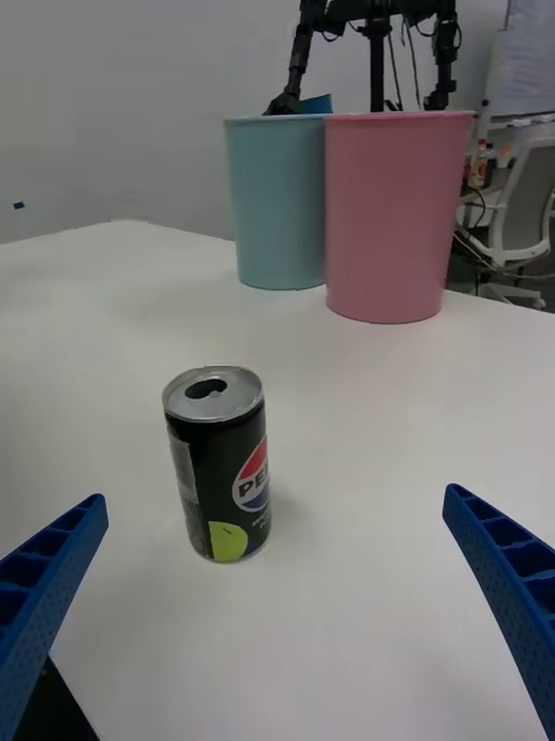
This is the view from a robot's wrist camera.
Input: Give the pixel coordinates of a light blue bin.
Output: x=278, y=198
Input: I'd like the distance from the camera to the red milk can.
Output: Not in frame
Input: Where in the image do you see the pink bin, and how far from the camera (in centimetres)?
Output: x=389, y=213, 47.9 cm
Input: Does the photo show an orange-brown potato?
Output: No
